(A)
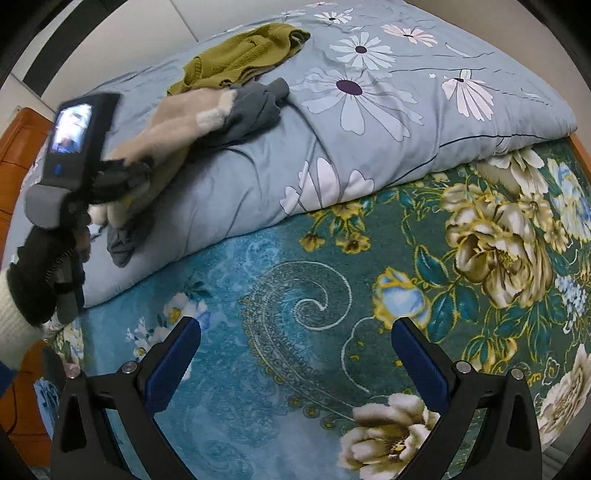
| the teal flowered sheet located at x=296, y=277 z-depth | 28.5cm |
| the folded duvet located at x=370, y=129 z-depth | 25.6cm |
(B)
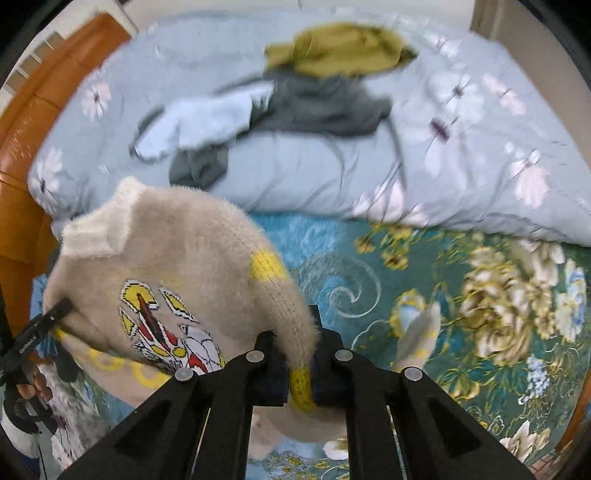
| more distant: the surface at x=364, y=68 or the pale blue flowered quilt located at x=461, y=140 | the surface at x=364, y=68 |
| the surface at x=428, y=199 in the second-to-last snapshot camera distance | 26.4cm |
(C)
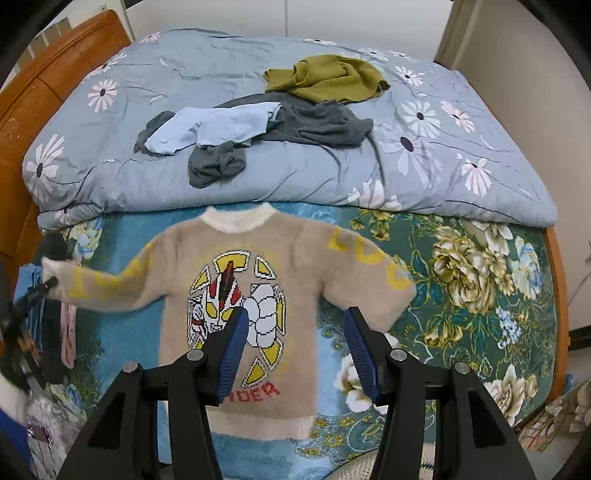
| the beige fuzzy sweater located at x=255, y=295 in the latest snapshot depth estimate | 39.4cm |
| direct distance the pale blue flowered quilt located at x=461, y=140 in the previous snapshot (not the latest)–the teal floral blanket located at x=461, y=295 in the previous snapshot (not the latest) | 27.1cm |
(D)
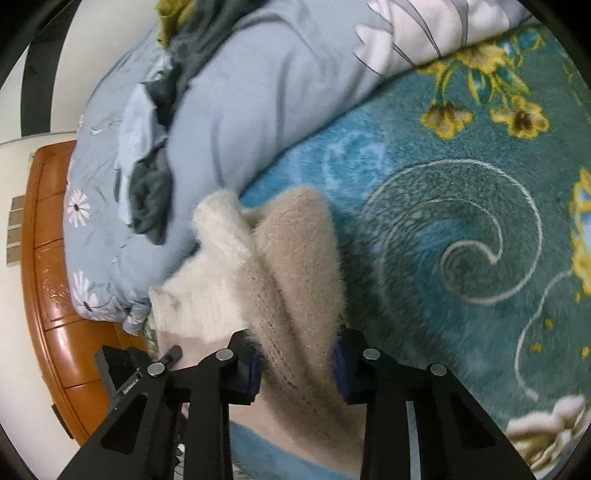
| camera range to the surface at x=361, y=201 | 14.0cm |
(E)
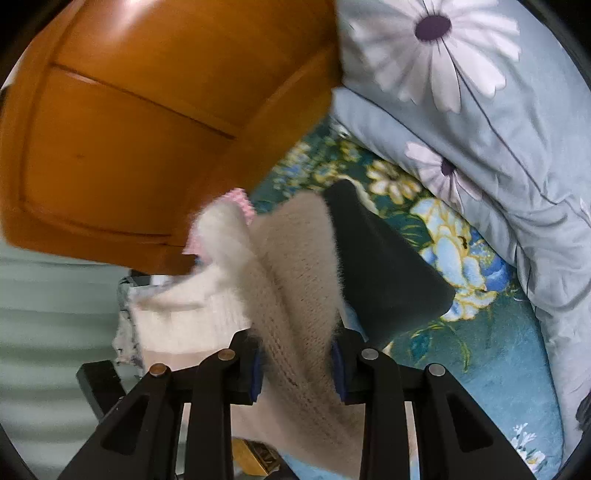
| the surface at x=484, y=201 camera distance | 20.7cm |
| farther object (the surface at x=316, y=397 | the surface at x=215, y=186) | the surface at x=215, y=186 |
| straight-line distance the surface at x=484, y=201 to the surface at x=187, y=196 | 50.7cm |
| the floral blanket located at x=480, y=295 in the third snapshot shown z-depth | 38.3cm |
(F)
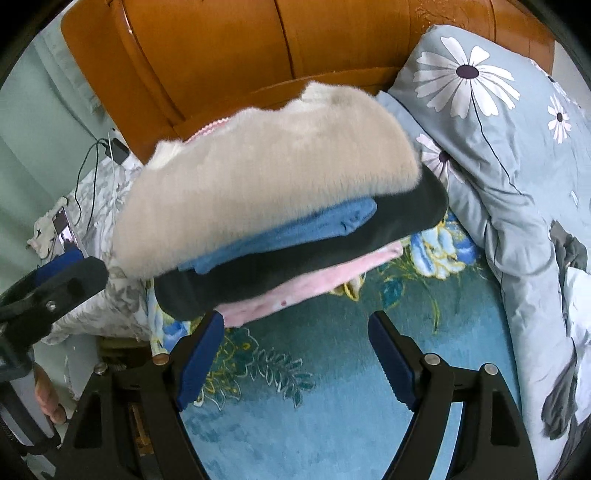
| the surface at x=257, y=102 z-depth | 43.2cm |
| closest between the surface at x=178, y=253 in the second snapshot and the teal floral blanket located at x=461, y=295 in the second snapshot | the surface at x=178, y=253 in the second snapshot |
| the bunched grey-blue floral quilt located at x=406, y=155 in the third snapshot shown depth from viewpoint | 44.8cm |
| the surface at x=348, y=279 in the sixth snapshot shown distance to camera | 30.2cm |
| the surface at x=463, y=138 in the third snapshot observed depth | 50.7cm |
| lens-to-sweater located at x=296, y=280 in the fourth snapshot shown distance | 9.8cm |
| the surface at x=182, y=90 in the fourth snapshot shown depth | 19.3cm |
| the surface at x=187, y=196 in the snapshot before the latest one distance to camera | 41.5cm |
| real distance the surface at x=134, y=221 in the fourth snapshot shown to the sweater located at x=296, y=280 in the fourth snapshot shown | 25.0cm |
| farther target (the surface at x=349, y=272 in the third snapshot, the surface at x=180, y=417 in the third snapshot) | the surface at x=349, y=272 in the third snapshot |
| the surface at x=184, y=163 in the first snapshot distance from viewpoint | 33.0cm |
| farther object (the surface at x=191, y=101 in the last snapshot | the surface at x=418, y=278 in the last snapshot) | the surface at x=191, y=101 in the last snapshot |
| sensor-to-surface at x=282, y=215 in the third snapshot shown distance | 43.9cm |
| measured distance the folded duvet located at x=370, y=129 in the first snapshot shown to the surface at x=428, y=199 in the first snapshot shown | 12.3cm |
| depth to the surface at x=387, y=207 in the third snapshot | 44.6cm |
